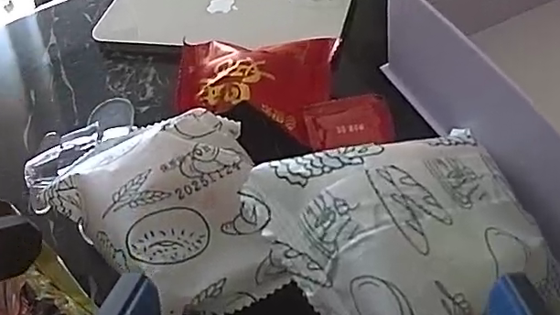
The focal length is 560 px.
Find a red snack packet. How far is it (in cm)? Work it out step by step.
Location: (284, 79)
Endpoints: (178, 72), (330, 93)
Span in the image = √((330 − 178)² + (93 − 72)²) = 153 px
Physical span ≈ 7.4 cm
Distance = focal length × physical span / span in the image = 560 × 7.4 / 153 = 27.1 cm
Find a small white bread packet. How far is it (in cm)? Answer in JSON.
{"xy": [396, 240], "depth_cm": 15.2}
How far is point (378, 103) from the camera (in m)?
0.249
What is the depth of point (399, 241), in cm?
15.2
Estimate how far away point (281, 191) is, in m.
0.176
